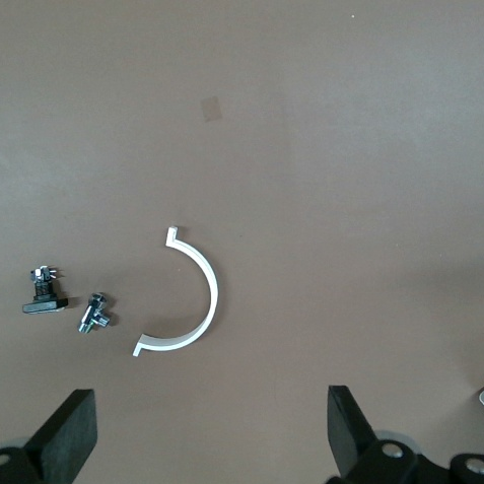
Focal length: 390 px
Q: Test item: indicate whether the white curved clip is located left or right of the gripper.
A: With the gripper as reference, the white curved clip sits to the left.
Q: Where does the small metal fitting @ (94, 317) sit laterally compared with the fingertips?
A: Centering the tool tip on the small metal fitting @ (94, 317) calls for a sideways translation of 19.7cm left.
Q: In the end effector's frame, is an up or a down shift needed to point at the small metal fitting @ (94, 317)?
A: For pointing at the small metal fitting @ (94, 317), the required vertical shift in gripper coordinates is down.
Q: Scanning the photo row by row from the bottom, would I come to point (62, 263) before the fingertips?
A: No.
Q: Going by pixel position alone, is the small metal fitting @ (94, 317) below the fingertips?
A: No.
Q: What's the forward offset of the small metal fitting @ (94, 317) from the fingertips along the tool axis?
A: Along the gripper's pointing direction, the small metal fitting @ (94, 317) lies ahead of the fingertips by 39.5cm.
